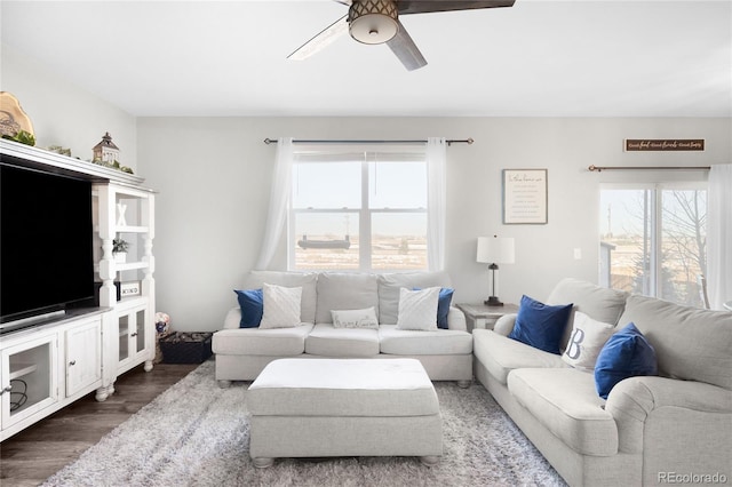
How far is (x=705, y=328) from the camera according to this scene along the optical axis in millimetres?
1846

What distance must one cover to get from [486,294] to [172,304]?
3.53 metres

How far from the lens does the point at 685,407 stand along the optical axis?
1641mm

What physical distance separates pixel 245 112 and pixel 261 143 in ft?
1.16

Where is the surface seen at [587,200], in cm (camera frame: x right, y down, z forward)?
(247, -48, 408)

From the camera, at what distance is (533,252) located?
4109 millimetres

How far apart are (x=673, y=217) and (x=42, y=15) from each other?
5.82 m

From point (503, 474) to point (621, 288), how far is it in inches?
125

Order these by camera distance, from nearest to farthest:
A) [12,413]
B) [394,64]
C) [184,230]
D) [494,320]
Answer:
1. [12,413]
2. [394,64]
3. [494,320]
4. [184,230]

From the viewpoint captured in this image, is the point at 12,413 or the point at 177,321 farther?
the point at 177,321

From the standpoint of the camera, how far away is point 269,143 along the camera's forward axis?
405cm

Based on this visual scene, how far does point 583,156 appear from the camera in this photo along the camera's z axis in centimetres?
408

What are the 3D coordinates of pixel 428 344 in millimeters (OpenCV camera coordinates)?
(529, 859, 3102)

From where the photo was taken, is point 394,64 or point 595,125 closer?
point 394,64

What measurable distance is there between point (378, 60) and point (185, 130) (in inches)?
96.8

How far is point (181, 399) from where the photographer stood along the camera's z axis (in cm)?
282

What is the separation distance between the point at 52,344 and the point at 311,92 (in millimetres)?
2768

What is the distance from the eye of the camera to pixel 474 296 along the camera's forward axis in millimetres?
4109

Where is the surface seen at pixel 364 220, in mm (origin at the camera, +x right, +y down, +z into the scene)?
(-19, -264, 4113)

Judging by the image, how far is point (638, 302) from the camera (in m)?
2.29

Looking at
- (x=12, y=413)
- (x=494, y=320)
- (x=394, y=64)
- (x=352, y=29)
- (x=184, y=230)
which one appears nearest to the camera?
(x=352, y=29)

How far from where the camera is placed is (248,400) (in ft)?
6.49
